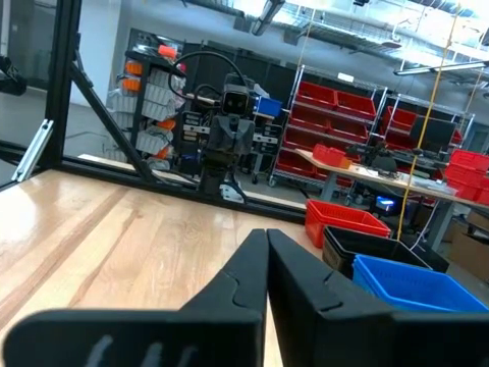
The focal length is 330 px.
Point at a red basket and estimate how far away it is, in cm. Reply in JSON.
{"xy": [316, 95], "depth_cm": 424.1}
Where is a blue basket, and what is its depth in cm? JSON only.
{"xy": [418, 290], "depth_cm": 49.5}
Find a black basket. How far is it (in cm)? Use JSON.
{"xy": [368, 245], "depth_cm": 61.3}
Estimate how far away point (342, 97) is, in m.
4.262
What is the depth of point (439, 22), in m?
4.572
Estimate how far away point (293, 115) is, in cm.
426.9
